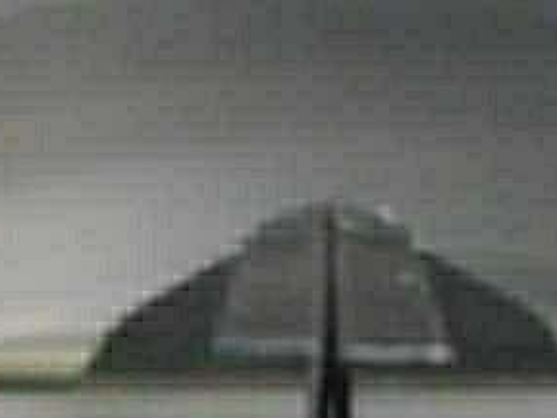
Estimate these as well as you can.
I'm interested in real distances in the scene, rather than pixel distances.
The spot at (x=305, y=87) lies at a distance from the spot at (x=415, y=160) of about 4.3 centimetres.
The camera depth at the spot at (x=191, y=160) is 41.0 centimetres.
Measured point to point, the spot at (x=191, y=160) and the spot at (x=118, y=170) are 2.4 centimetres apart.
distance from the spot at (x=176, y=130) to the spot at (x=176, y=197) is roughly 2.4 centimetres
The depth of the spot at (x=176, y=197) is 41.6 centimetres.
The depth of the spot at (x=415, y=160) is 40.7 centimetres.
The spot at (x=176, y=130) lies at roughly 40.5 centimetres from the camera.
